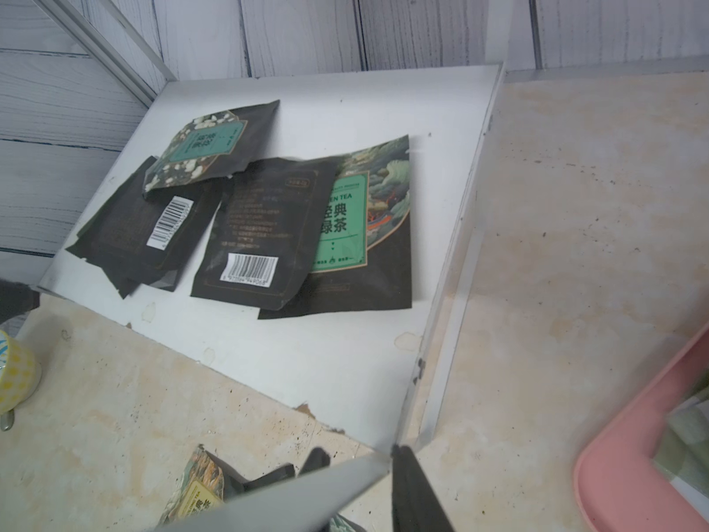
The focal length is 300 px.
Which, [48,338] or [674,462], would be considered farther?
[48,338]

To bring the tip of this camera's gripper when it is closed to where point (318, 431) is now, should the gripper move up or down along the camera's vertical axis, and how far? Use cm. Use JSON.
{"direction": "down", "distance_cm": 9.2}

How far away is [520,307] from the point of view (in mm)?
262

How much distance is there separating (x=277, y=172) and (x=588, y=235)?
27.5 cm

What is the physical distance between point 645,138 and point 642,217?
84 millimetres

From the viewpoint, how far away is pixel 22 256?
53.6 cm

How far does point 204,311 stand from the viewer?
0.518 ft

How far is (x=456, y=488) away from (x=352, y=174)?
23.4cm

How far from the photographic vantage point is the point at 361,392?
0.384 ft

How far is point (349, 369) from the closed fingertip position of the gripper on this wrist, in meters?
0.034

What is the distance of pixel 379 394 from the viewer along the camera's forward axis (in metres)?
0.115

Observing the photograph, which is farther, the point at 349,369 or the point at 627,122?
the point at 627,122

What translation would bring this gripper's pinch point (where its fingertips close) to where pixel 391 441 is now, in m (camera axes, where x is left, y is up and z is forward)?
(-0.011, -0.005, 0.015)

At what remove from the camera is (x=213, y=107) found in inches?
9.43

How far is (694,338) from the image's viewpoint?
209 mm

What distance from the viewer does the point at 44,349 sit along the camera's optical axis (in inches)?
18.07

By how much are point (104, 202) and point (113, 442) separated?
11.14 inches

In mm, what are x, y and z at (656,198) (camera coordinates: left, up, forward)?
(-270, 56, 261)

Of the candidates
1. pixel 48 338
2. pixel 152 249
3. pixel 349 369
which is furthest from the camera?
pixel 48 338

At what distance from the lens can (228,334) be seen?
147mm

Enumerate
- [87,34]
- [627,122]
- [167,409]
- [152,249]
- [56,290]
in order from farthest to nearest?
[87,34] > [167,409] > [627,122] > [56,290] > [152,249]

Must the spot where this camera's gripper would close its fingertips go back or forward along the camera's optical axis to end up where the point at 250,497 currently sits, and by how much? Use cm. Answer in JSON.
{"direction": "back", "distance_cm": 3.4}

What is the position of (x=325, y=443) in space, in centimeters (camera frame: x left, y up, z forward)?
(2.6, -15.5, 27.1)

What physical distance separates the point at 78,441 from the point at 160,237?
0.369 m

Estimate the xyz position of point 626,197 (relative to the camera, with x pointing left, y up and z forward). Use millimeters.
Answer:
(-250, 58, 270)

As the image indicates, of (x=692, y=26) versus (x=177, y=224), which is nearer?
(x=177, y=224)

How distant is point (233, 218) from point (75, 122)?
636mm
